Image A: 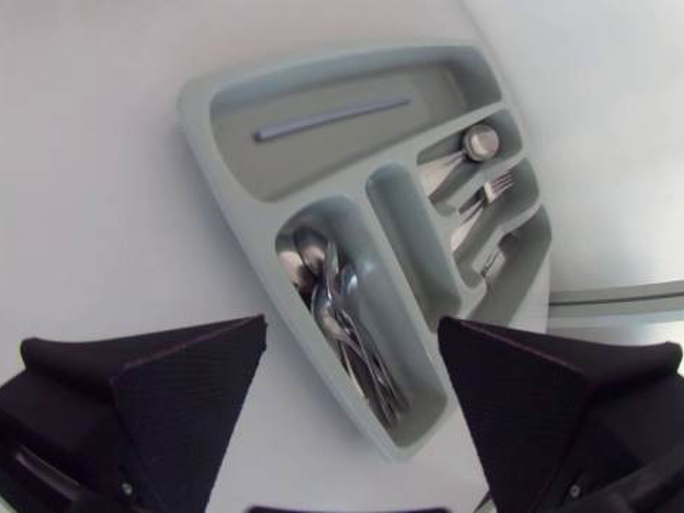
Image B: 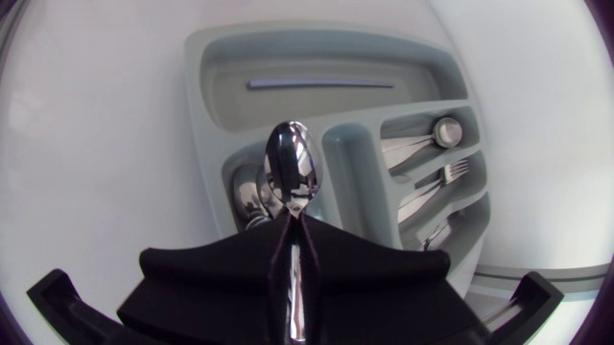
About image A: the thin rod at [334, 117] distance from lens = 232 millimetres
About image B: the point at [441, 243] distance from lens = 241 millimetres
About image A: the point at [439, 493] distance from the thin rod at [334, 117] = 389 millimetres
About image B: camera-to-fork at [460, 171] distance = 259 millimetres
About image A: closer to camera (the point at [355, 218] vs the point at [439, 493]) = the point at [355, 218]
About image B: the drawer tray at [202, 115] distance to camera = 122 millimetres
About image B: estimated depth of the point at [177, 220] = 135 millimetres
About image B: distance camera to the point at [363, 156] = 163 millimetres
